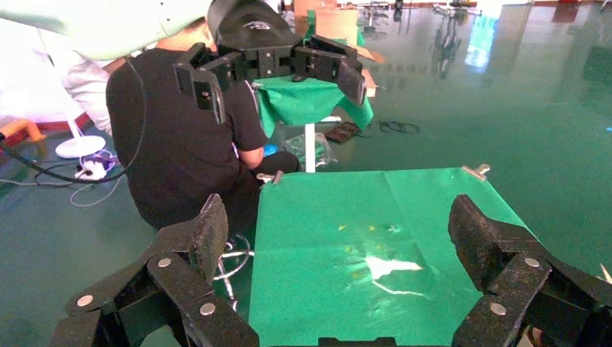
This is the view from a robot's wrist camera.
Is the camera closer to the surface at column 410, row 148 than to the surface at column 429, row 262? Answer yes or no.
no

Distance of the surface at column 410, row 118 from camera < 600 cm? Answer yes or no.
yes

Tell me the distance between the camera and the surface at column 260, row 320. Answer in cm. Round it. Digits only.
55

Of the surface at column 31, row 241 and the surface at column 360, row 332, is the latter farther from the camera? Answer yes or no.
no

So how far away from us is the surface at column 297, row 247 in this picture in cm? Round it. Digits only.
69

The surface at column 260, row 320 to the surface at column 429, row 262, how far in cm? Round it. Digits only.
33

